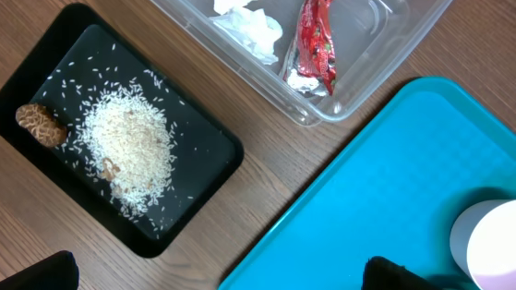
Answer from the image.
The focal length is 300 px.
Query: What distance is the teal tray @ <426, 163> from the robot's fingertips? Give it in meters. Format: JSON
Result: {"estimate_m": 0.379}
